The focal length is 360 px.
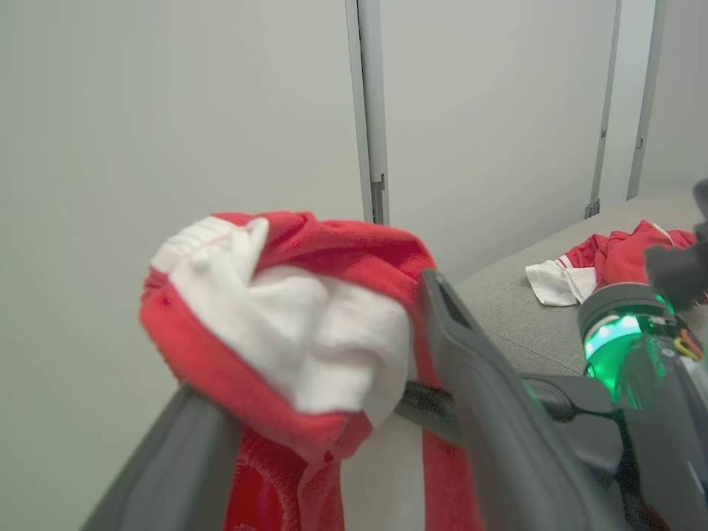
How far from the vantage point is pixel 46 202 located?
44.0 cm

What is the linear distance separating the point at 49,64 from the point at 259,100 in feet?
0.861

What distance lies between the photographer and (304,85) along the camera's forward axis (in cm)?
60.1

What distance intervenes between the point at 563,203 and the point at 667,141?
0.388m

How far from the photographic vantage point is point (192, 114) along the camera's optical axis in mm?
513

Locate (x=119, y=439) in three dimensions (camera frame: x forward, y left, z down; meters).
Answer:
(0.574, 0.371, 0.276)

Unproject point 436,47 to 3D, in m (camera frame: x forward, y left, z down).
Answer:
(0.741, -0.175, -0.463)

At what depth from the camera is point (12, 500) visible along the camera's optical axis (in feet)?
1.643

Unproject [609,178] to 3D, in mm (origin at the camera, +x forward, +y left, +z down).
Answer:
(1359, -999, -342)

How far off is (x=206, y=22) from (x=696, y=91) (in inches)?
55.71

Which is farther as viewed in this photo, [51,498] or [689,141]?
[689,141]

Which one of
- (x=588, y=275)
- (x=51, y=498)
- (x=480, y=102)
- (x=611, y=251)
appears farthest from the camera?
(x=480, y=102)

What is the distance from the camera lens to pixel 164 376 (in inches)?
23.30

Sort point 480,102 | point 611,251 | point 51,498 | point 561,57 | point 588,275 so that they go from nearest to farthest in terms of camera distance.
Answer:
point 611,251
point 588,275
point 51,498
point 480,102
point 561,57

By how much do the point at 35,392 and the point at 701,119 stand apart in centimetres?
175.3

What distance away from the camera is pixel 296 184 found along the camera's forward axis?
64.4 centimetres

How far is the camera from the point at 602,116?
1.290m

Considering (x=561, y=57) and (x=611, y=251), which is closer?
(x=611, y=251)

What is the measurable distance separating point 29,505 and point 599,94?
5.938ft

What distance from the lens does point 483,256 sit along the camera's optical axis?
1084 millimetres

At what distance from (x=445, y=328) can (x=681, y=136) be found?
61.33 inches

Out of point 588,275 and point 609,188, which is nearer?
point 588,275

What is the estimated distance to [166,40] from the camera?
467mm
